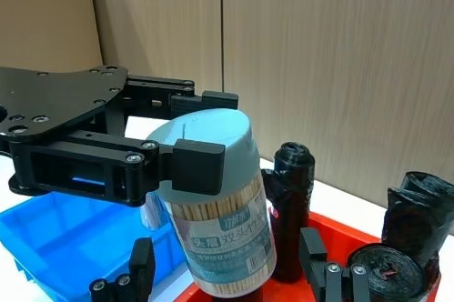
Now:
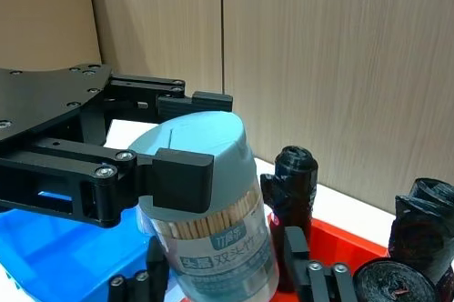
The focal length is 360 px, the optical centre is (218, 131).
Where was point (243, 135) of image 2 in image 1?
[249, 130]
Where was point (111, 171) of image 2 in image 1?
[139, 157]
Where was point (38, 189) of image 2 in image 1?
[72, 175]
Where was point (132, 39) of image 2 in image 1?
[133, 40]
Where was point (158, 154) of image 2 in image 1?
[177, 144]
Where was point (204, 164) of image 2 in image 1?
[217, 152]
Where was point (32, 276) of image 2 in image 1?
[44, 267]
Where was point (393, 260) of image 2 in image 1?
[384, 245]
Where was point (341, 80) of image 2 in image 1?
[337, 80]
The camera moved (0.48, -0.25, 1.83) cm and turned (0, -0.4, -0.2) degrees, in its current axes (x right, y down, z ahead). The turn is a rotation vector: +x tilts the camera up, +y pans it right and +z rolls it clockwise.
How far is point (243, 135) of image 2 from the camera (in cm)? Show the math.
In image 1: (249, 130)
Lens distortion: small
With the camera's turn undone = (249, 130) rotated by (0, 0.4, 0.2) degrees = (252, 130)
Shift in x = 252 − 243 = 9 px, too small to triangulate
Estimated depth ≈ 15.1 cm
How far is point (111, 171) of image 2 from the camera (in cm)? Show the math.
In image 1: (139, 157)
Lens distortion: small
With the camera's turn undone = (139, 157) rotated by (0, 0.4, 0.2) degrees = (142, 157)
Shift in x = 142 − 111 = 31 px
Pixels from centre = 142 − 218 = -76 px
Depth = (focal length × move right − pixels from centre × move ahead) / shift = (360 × 0.48 − (-76) × 1.83) / 31 = (172.8 − (-139.08)) / 31 = 311.88 / 31 = 10.1 cm
